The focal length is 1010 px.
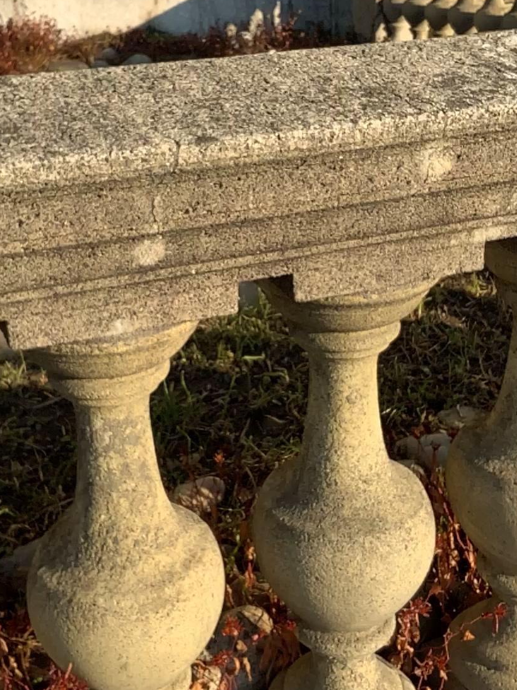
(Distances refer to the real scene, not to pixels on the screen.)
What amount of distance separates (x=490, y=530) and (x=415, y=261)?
0.40 meters

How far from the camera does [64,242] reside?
750 mm

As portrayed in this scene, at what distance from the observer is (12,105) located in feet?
2.50

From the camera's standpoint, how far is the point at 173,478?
1715 mm

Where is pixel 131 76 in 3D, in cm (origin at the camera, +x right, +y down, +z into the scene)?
(-10, -22, 82)

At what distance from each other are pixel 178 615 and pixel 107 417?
0.70 feet

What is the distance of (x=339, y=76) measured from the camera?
833 millimetres

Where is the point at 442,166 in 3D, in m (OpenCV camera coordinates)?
(0.15, -0.15, 0.83)

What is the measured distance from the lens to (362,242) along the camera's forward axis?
89 cm

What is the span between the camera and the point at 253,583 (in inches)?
52.1

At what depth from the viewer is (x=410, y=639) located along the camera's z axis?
1.32 meters

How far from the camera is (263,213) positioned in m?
0.81

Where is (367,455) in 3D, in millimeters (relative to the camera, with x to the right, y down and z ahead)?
(119, 119, 1117)

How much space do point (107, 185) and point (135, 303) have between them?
159 mm

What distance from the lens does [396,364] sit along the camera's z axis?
6.74 ft
